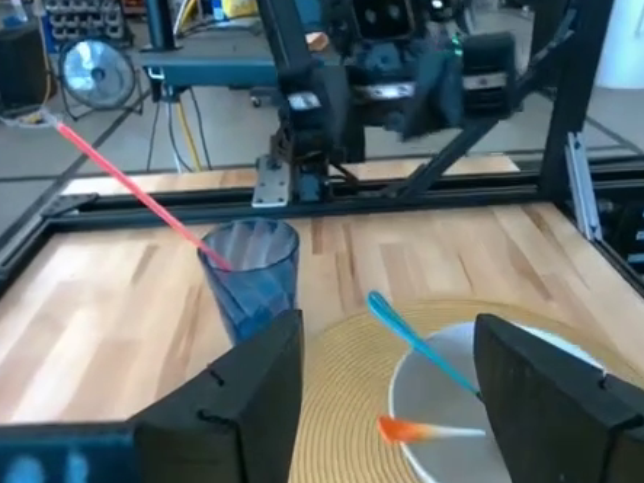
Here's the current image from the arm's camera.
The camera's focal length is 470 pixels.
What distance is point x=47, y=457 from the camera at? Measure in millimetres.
36
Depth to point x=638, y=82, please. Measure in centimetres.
350.9
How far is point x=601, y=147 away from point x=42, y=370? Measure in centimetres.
299.3
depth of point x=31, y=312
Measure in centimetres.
53.8
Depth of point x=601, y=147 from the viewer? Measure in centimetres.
266.6
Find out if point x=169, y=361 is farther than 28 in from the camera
no
